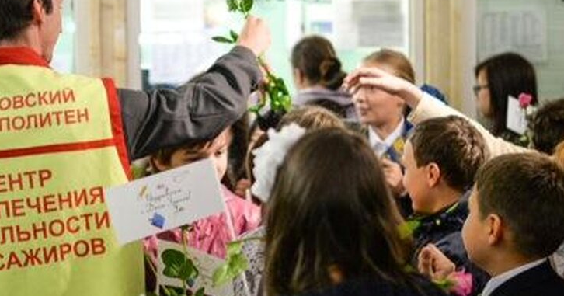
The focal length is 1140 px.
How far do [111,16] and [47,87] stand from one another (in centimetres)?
389

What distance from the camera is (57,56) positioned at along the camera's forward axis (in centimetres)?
649

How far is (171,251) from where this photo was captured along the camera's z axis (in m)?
2.67

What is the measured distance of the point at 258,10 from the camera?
6.91 m

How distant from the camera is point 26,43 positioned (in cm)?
260

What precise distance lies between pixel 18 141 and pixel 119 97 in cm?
25

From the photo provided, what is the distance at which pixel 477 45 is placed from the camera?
6.77m

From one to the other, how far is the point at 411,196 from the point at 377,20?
369cm

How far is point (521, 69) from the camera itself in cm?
566

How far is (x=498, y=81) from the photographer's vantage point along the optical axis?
5625mm

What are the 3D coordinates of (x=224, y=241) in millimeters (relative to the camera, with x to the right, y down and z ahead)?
(-159, 260, 3172)

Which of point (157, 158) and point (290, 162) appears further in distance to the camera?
point (157, 158)

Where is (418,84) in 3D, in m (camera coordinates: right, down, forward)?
(0.80, -0.37, 6.68)

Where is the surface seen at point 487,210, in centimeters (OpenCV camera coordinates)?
(47, 14, 263)

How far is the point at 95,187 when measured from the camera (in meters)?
2.52

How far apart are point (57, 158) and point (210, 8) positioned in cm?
444

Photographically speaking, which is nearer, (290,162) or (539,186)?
(290,162)

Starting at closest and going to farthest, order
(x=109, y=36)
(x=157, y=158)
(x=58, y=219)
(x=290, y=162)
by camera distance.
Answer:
(x=290, y=162), (x=58, y=219), (x=157, y=158), (x=109, y=36)

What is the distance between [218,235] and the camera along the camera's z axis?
318cm

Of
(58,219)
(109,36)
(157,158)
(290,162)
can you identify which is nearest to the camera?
(290,162)

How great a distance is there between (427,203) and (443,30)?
3.56m

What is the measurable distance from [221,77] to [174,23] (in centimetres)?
409
